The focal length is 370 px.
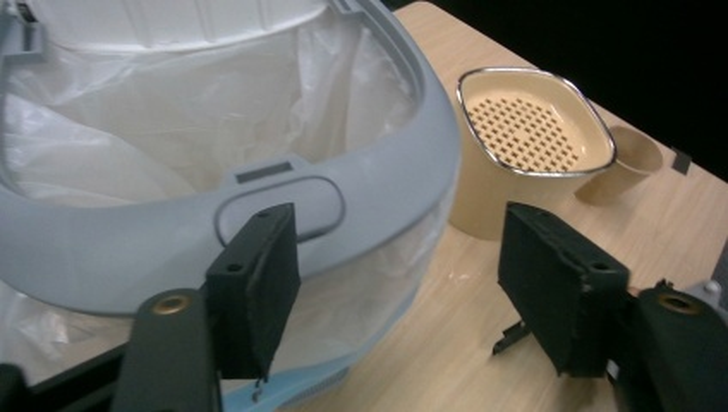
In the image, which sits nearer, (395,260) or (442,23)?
(395,260)

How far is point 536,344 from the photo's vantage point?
1.195ft

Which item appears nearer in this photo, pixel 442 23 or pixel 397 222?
pixel 397 222

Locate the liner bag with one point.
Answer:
(170,129)

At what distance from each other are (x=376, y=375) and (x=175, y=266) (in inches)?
10.51

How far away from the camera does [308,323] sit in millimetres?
155

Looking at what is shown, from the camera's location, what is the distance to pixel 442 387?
33.4 centimetres

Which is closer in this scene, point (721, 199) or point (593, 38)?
point (721, 199)

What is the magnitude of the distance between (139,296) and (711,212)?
654 millimetres

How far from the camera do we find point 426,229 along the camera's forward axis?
0.473 feet

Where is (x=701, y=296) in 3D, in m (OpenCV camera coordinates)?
(0.205, 0.055, 0.225)

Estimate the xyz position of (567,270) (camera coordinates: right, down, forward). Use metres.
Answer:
(0.040, 0.013, 0.074)

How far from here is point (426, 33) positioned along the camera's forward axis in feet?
2.07

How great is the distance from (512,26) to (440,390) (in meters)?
0.74

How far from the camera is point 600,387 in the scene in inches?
13.74

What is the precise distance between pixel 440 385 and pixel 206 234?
29.2cm

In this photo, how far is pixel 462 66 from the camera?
23.41 inches

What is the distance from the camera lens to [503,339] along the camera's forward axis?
1.102 feet
